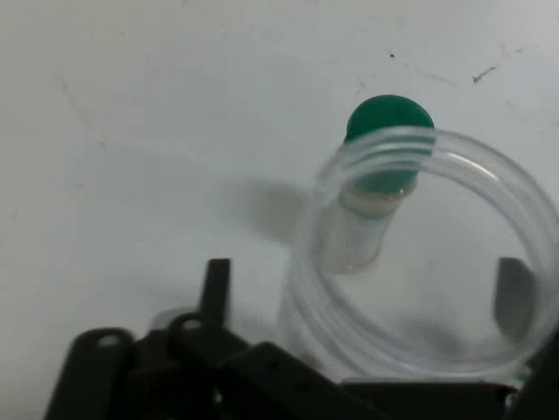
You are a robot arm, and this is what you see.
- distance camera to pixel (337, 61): 16.0 in
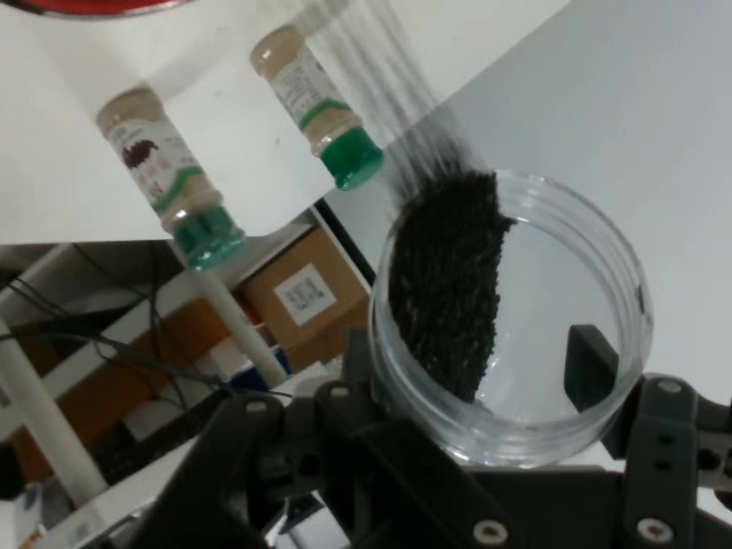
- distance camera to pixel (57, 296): 58.9 in
